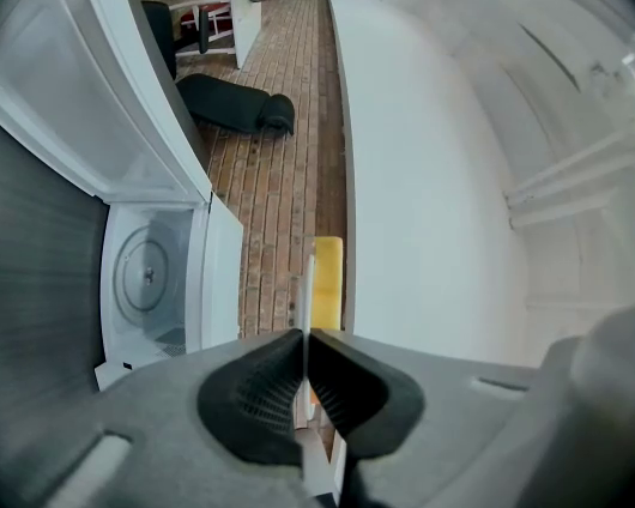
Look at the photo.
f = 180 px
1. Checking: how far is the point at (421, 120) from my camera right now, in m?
0.904
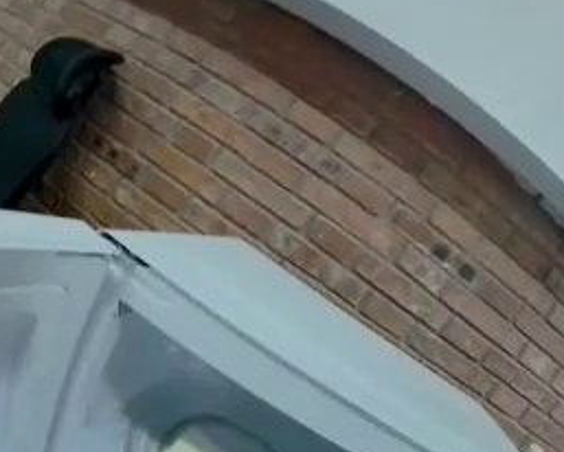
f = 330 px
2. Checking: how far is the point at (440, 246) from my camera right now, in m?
0.638
